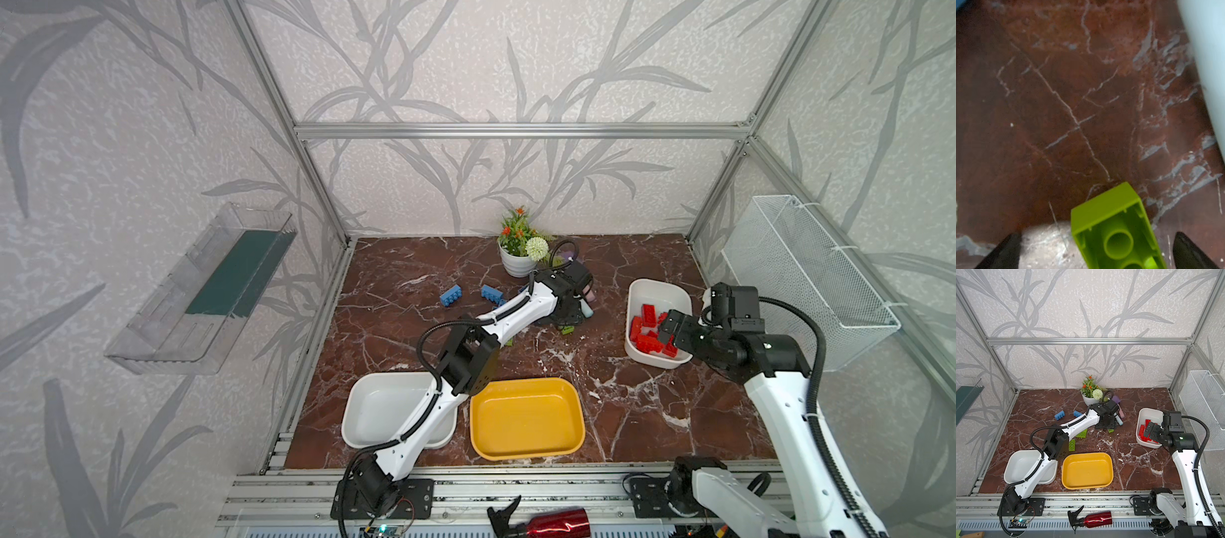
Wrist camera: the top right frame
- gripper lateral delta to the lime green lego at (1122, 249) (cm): right: 1.2
